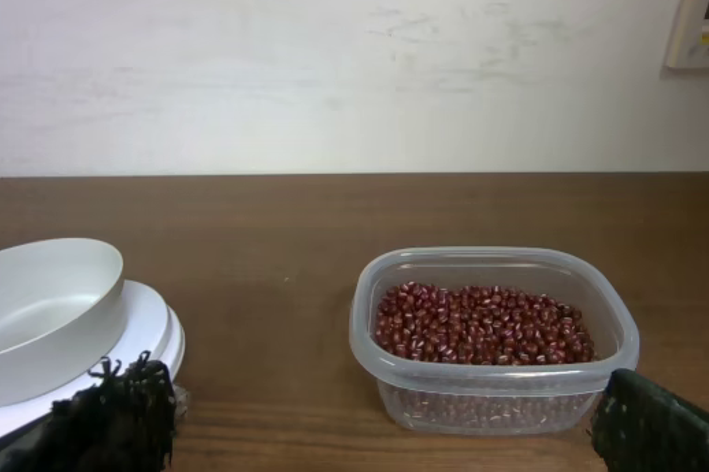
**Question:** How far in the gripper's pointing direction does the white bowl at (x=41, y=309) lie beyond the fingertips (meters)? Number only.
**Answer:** 0.189

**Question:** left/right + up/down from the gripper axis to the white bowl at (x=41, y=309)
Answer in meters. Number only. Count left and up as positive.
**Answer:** (+0.253, -0.116)

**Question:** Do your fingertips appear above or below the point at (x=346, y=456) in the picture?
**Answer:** above

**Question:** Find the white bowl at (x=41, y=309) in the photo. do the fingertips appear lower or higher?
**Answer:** lower

